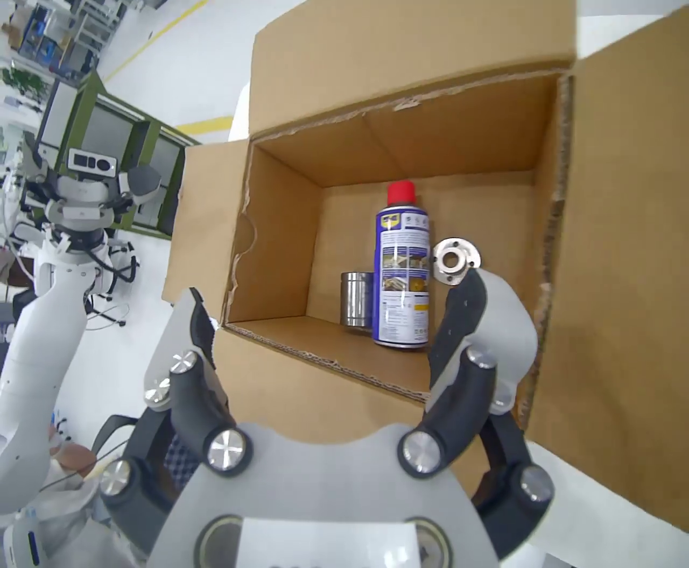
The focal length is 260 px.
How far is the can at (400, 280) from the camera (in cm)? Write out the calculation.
True size ≈ 19.6 cm
Opposite edges: (399, 349), (403, 181)
Size in pixels = √((403 − 399)² + (349 − 181)²) = 168 px
Distance from the camera = focal length × true size / size in pixels = 260 × 19.6 / 168 = 30.3 cm
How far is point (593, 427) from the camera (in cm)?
12.3
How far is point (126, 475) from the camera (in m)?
0.057
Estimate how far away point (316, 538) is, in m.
0.045
